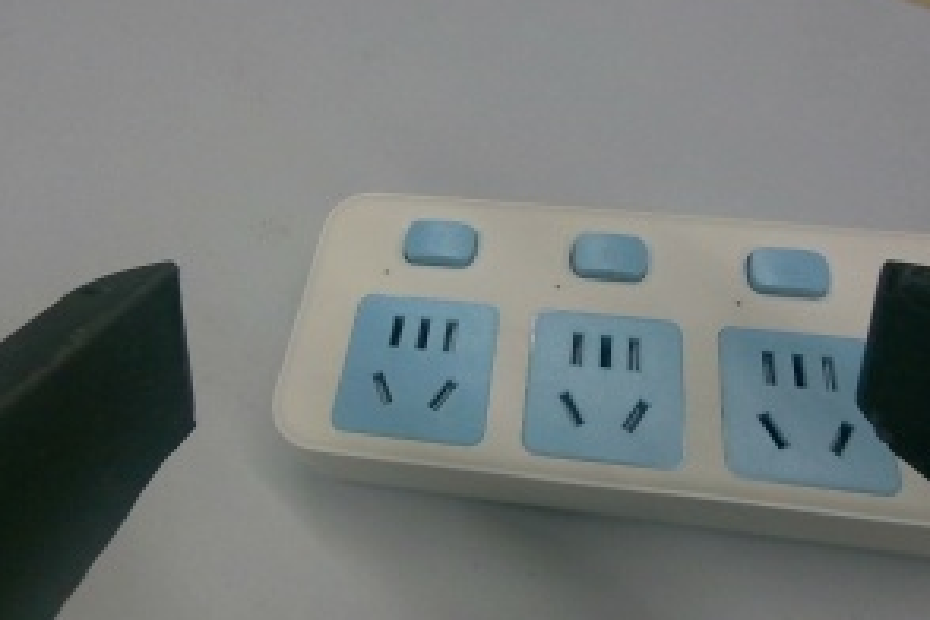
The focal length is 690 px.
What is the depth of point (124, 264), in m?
0.215
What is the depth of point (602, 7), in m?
0.269
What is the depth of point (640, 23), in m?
0.263
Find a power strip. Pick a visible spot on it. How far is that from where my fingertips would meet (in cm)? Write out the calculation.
Where the fingertips would meet: at (515, 283), depth: about 11.2 cm
Power strip: at (593, 362), depth: about 15.6 cm
Ahead = object depth - fingertip depth = 15.6 - 11.2 = 4.4 cm
Right of the fingertips: about 2.1 cm
Down from the fingertips: about 2.1 cm
Total distance = sqrt(ahead^2 + right^2 + down^2) = sqrt(4.4^2 + 2.1^2 + 2.1^2) = 5.3 cm
